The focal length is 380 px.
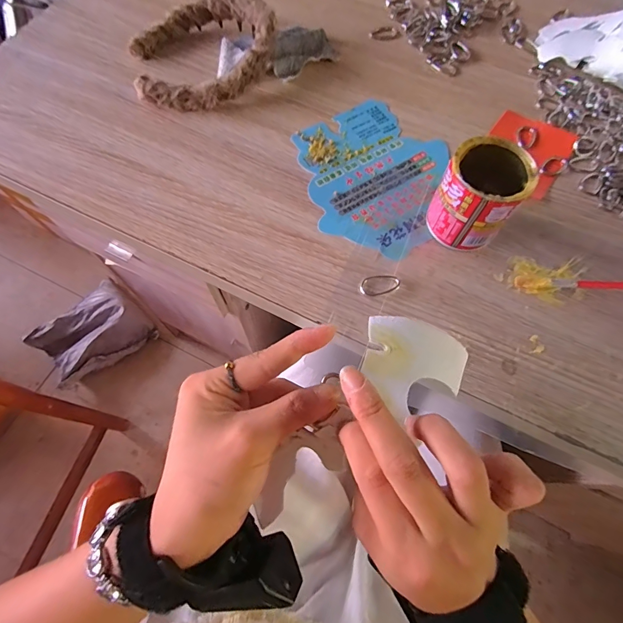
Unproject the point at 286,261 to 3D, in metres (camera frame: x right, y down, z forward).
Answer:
(-0.022, -0.044, 0.330)

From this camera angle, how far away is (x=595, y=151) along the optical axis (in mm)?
385

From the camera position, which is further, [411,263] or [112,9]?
[112,9]

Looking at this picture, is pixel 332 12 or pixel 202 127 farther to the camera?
pixel 332 12

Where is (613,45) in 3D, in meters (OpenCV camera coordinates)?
(0.323, -0.284, 0.404)

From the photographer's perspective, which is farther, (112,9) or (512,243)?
(112,9)

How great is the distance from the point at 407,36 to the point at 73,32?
0.393 meters

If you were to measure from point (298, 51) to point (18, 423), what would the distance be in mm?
1022

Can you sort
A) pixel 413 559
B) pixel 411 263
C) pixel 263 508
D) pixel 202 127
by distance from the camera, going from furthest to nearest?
pixel 202 127 > pixel 411 263 > pixel 263 508 > pixel 413 559

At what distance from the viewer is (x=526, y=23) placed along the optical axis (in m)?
0.463

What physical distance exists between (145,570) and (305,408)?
4.26 inches

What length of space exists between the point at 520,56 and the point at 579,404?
0.402 metres

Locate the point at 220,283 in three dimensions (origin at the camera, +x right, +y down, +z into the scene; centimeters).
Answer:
(-7.8, -2.4, 32.3)

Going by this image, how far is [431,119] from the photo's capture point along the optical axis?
0.404 metres

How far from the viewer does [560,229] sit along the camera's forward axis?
0.350m

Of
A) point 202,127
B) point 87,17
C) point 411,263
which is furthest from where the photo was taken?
point 87,17

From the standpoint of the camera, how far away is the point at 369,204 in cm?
35.8

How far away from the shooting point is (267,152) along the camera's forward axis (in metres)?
0.379

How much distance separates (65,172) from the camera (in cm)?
36.0

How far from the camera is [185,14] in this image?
42.7 centimetres

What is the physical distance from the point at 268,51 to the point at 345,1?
0.183m

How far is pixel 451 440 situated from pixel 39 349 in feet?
3.808

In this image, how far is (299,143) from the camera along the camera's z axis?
0.382 m
